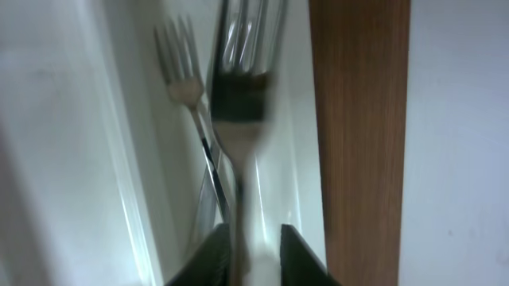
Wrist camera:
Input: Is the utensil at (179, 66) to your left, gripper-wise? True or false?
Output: true
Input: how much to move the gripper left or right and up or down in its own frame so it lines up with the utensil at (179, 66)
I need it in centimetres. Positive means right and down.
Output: (-5.3, -4.4)
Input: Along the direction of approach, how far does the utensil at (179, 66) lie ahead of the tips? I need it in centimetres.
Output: 12.0
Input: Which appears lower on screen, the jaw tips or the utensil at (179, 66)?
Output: the jaw tips
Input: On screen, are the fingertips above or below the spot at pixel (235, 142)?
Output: below
